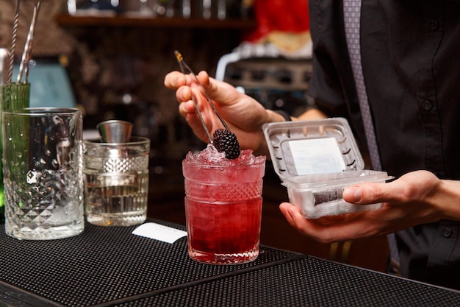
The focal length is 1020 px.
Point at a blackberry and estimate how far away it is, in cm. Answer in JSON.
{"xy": [226, 143], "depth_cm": 100.7}
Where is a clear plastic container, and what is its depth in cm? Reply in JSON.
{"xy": [319, 165], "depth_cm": 114.6}
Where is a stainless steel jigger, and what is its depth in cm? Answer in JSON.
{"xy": [115, 131], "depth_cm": 115.7}
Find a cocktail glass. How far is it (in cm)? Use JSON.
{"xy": [223, 207], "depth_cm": 100.7}
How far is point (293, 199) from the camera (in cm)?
104.9
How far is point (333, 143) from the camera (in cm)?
116.4
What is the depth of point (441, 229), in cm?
123.5
